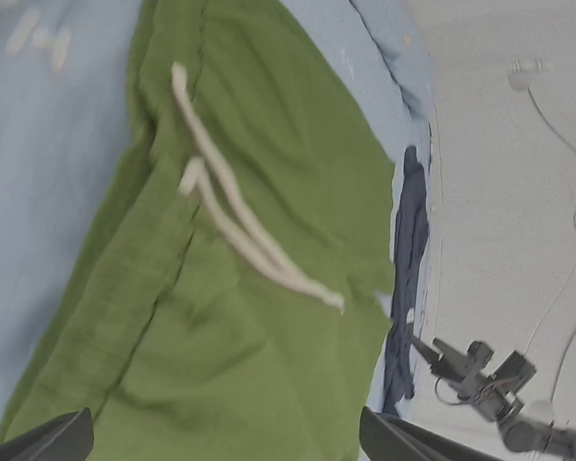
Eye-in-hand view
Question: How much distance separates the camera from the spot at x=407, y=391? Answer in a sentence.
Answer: The spot at x=407, y=391 appears at a camera distance of 65.4 cm.

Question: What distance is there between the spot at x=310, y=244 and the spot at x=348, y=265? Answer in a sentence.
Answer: The segment joining the spot at x=310, y=244 and the spot at x=348, y=265 has a length of 8.0 cm.

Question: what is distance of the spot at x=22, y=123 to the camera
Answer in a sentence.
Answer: From the viewpoint of this photo, the spot at x=22, y=123 is 9.2 cm away.

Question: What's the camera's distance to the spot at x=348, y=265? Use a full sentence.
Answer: The distance from the camera to the spot at x=348, y=265 comes out to 30.4 cm.

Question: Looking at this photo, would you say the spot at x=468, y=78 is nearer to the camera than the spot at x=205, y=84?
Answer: no

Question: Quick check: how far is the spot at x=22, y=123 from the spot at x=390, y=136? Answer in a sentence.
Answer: The spot at x=22, y=123 and the spot at x=390, y=136 are 62.5 cm apart.

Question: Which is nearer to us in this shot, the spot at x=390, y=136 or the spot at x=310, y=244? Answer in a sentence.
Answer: Checking the spot at x=390, y=136 against the spot at x=310, y=244, the one with less depth is the spot at x=310, y=244.

